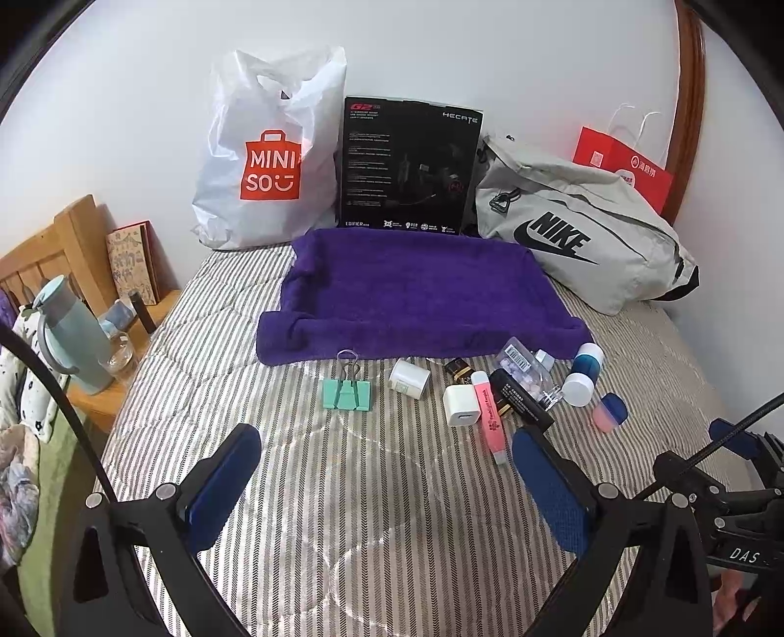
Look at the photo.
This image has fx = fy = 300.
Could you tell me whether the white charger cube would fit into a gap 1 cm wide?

No

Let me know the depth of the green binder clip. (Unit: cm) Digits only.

25.5

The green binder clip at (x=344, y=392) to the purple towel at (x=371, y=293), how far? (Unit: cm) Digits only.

15.3

